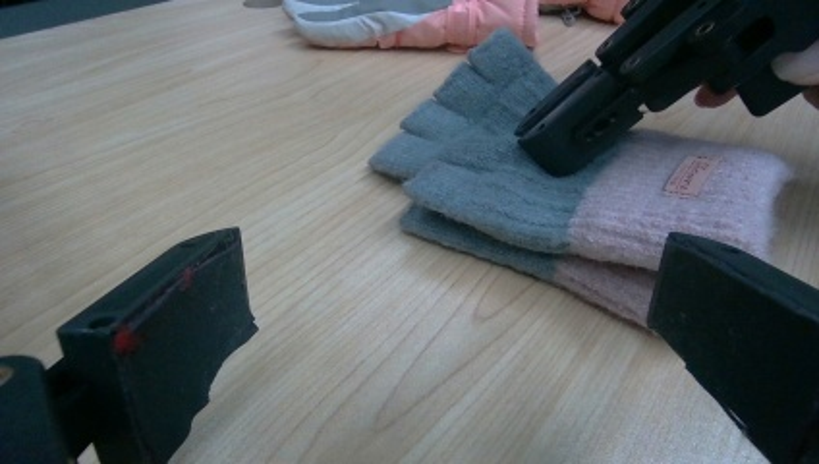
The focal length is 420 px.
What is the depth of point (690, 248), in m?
0.08
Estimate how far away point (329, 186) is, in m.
0.20
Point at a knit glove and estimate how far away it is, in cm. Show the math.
Pixel: (337, 24)
Edges: (296, 25), (536, 25)
Apparent size = 536 - 296 = 240 px
Physical size ≈ 17.7 cm
Depth = focal length * physical size / apparent size = 420 * 17.7 / 240 = 31.0 cm
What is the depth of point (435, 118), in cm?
20.8
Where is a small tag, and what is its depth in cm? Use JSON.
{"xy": [690, 178], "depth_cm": 14.5}
